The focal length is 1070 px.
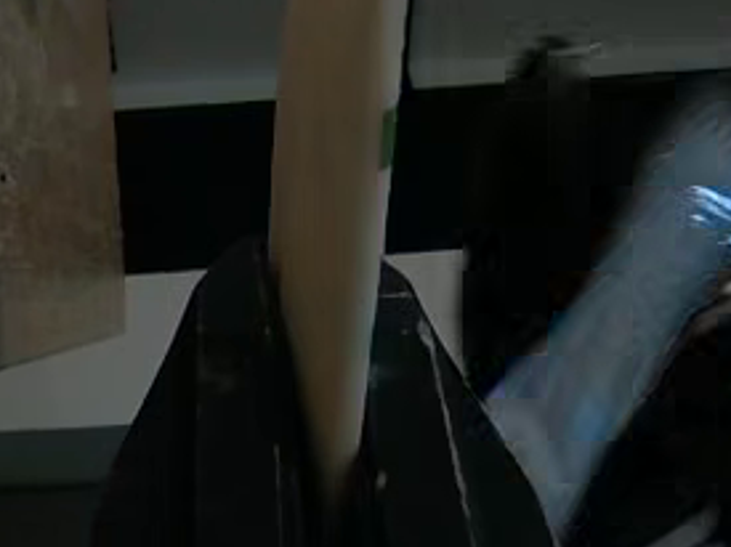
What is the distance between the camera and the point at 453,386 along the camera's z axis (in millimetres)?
80

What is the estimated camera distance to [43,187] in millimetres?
318

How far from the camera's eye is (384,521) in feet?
0.23

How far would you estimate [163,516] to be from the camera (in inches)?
2.73

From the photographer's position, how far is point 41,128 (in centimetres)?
31.9

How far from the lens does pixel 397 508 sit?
0.07 meters

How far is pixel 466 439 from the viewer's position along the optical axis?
77 millimetres

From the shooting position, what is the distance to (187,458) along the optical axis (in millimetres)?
73
